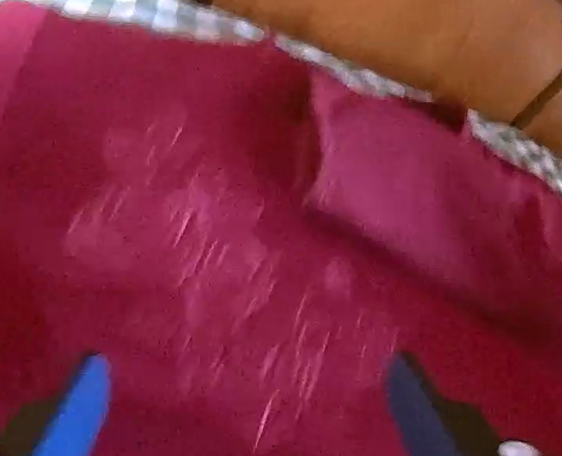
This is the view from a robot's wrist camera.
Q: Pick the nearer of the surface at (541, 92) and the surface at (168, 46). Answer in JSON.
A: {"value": "surface at (168, 46)"}
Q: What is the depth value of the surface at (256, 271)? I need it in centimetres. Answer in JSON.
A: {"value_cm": 17.6}
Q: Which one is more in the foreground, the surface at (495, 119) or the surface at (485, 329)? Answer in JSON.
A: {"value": "surface at (485, 329)"}
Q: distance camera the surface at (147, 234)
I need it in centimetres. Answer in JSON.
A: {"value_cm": 16.4}
